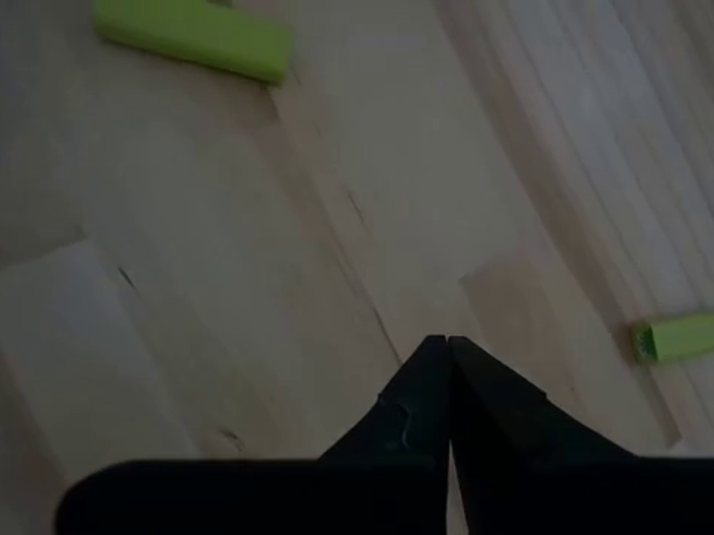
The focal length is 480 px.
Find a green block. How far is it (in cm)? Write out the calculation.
Pixel: (670, 339)
Edges: (683, 317), (690, 356)
Span in the image = √((690 − 683)² + (356 − 317)²) = 40 px
Real span ≈ 2.3 cm
Depth = focal length × real span ÷ span in the image = 480 × 2.3 ÷ 40 = 27.6 cm
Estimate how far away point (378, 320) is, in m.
0.225
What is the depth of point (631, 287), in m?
0.289
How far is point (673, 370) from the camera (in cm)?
29.1
